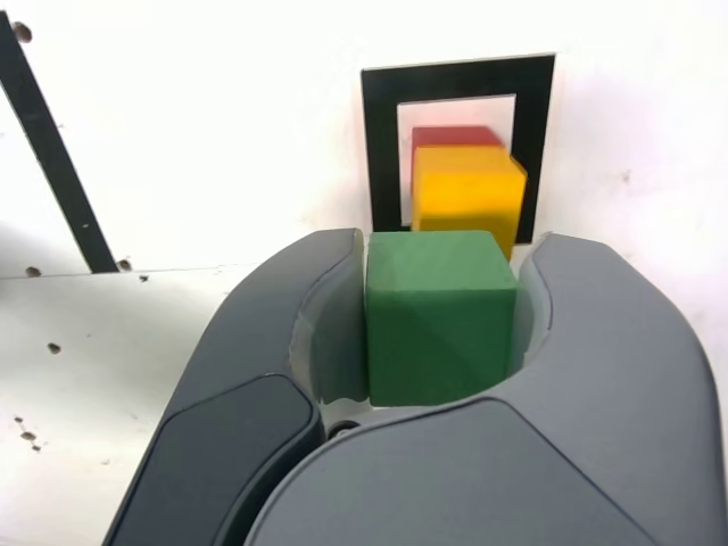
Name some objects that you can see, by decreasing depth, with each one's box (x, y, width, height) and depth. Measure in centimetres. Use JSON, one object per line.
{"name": "red cube", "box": [411, 125, 93, 66], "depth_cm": 22.7}
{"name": "yellow cube", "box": [413, 146, 114, 113], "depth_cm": 17.2}

